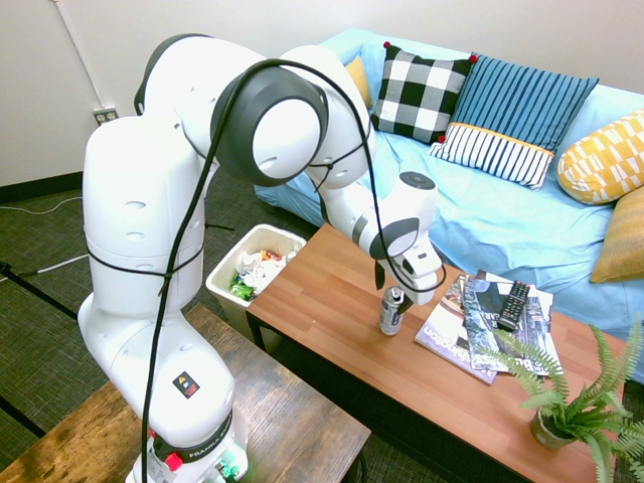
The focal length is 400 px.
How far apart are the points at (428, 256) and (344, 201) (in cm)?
20.3
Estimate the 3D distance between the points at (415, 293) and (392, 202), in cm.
22.1
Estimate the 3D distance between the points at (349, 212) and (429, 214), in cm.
14.8
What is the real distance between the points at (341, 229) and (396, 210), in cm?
11.2
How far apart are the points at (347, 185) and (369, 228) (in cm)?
17.2
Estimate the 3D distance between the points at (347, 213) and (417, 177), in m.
0.141
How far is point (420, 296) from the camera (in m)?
0.798
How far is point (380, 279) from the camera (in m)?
0.952
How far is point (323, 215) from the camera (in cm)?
77.1
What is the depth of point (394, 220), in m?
0.681
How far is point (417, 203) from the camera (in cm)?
70.0
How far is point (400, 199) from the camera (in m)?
0.695
